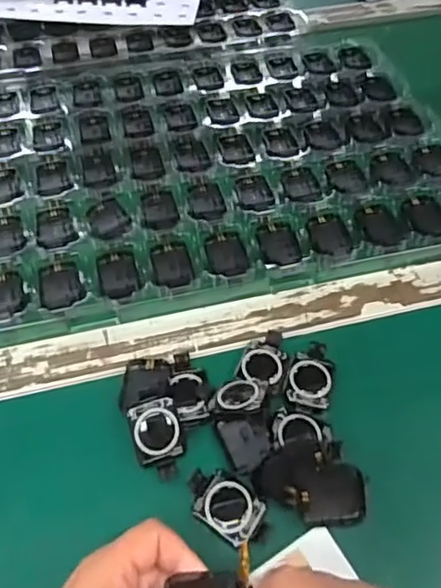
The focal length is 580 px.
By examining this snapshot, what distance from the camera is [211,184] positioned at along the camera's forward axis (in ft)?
1.786

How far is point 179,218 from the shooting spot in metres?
0.518

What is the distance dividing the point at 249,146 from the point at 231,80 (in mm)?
121

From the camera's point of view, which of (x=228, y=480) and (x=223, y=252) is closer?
(x=228, y=480)

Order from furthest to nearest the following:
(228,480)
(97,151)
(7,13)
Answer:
(7,13), (97,151), (228,480)

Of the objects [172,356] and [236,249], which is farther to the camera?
[236,249]

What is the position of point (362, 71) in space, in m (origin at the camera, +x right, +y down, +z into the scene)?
(0.169, -0.266, 0.665)

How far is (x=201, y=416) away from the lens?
16.36 inches

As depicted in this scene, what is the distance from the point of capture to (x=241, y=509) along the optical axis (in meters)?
0.383

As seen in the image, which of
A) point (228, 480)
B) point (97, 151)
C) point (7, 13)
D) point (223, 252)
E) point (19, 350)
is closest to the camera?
point (228, 480)

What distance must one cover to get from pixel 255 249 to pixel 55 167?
21.9 centimetres

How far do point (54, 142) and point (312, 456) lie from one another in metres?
0.388

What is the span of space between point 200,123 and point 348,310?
0.259 m

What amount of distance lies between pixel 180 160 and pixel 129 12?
0.938ft

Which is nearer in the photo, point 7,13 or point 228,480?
point 228,480

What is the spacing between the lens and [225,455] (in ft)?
1.337

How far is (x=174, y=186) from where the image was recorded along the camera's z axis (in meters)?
0.539

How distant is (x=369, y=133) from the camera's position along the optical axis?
59.8 centimetres

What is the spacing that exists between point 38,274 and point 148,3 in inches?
17.59

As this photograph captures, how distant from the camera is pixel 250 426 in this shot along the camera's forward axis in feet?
1.340

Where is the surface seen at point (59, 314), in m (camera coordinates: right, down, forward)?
(-0.127, 0.013, 0.463)

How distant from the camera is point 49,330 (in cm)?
45.8

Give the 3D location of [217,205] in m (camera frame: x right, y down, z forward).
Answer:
(-0.003, -0.083, 0.529)
